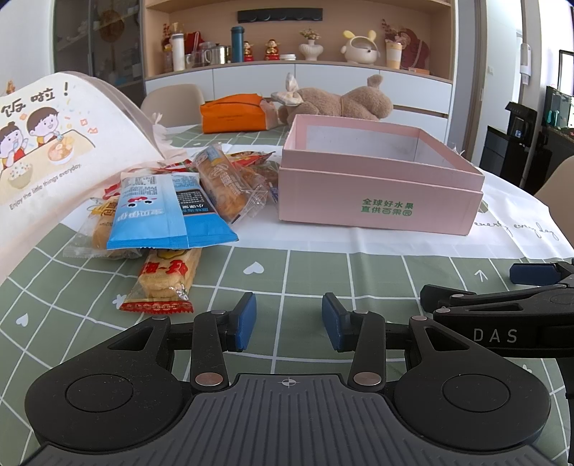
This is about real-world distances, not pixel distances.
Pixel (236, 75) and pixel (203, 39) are 18.1 inches apart.
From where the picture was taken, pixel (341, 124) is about 14.6 inches away.
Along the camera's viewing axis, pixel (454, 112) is 94.8 inches out.
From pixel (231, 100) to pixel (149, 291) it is 19.7 inches.
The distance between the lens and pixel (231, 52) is 45.8 inches.
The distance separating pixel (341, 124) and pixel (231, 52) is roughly 47.1 inches.
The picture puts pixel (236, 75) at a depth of 45.4 inches.
